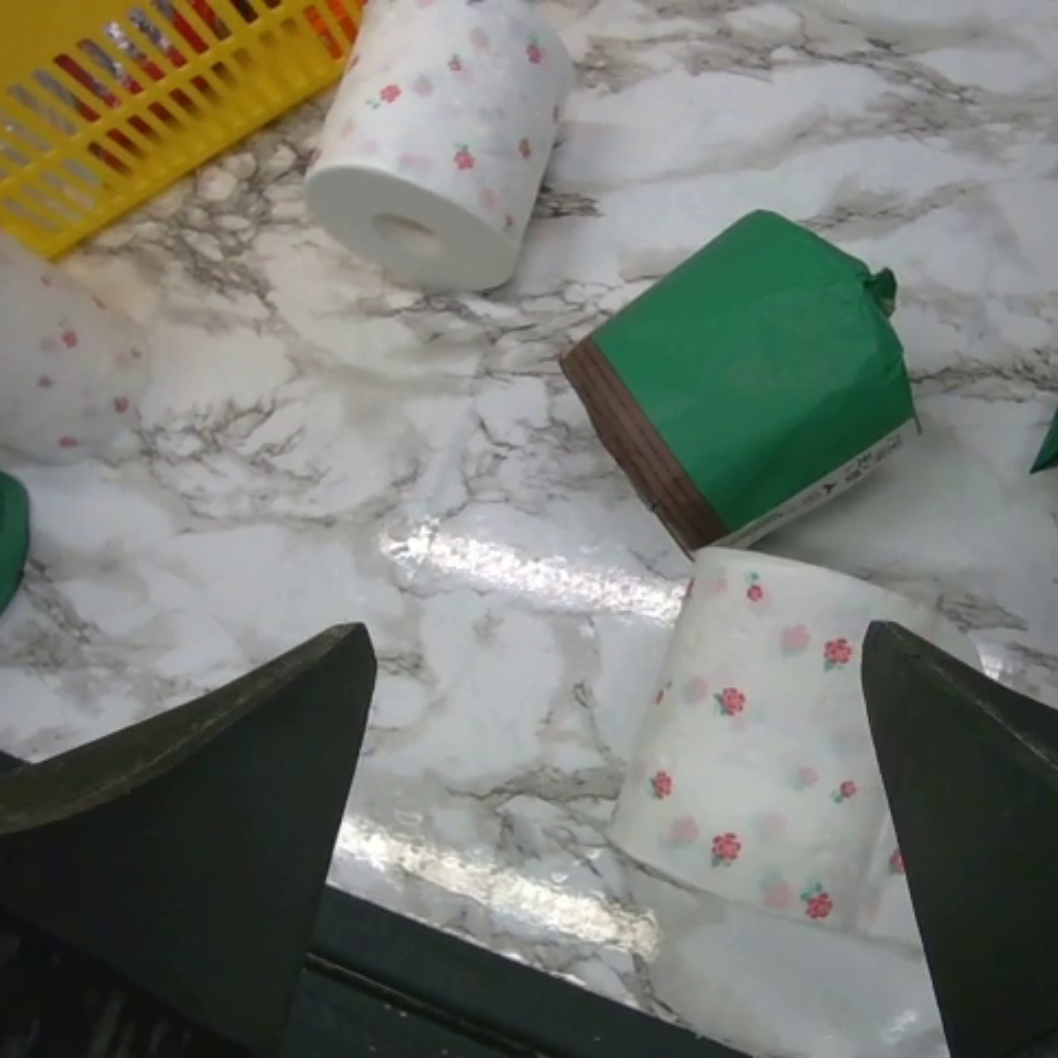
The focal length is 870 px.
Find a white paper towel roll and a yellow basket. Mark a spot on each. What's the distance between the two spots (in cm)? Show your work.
White paper towel roll: pixel (444, 120), depth: about 39.7 cm
Yellow basket: pixel (76, 104), depth: about 49.2 cm
Difference across the image: about 24.2 cm
Depth difference = 49.2 - 39.7 = 9.5 cm
Total distance = sqrt(difference across the image^2 + depth difference^2) = sqrt(24.2^2 + 9.5^2) = 26.0 cm
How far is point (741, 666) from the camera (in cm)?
29.8
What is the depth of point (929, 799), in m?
0.12
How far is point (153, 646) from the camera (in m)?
0.47
